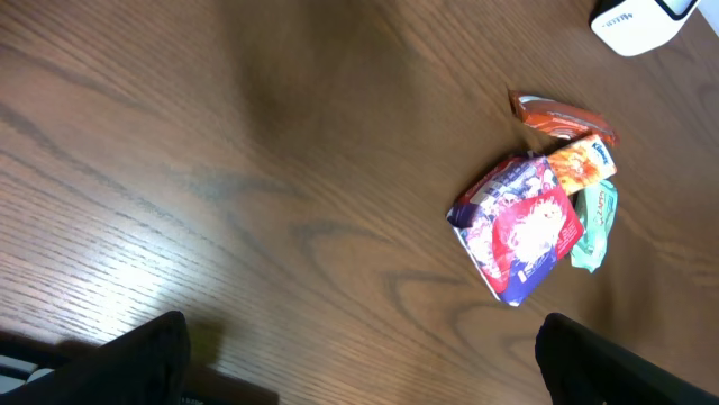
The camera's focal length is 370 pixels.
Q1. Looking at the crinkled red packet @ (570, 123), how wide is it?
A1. Roughly 3.6 centimeters.

